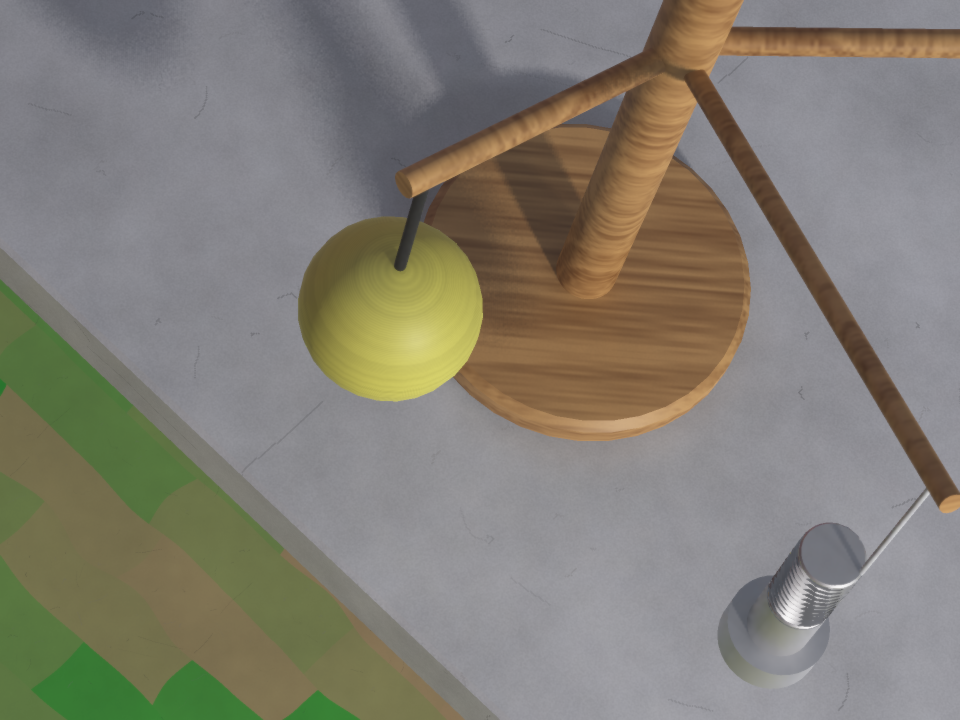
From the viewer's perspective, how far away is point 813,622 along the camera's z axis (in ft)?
2.747

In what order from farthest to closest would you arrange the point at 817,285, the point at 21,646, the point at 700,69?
the point at 21,646, the point at 700,69, the point at 817,285

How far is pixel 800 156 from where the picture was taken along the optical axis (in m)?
1.052

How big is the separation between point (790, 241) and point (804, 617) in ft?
0.359

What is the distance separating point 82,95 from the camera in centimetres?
102.0

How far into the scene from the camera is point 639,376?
0.994 meters

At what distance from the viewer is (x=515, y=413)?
0.985 metres

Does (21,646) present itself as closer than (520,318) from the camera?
No

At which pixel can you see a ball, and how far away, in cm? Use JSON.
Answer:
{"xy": [389, 310], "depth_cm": 87.4}

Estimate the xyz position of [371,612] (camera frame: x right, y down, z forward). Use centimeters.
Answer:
(-3.6, 8.4, 97.5)

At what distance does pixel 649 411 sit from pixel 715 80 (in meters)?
0.140

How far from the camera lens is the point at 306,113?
1.030 metres

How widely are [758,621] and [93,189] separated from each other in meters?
0.293

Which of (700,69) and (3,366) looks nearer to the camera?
(700,69)

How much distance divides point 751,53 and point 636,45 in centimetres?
20.6

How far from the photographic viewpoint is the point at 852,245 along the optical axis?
40.99 inches

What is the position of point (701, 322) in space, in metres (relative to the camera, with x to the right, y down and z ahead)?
(0.076, -0.013, 1.005)

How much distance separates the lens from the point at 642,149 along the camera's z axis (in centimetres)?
90.1
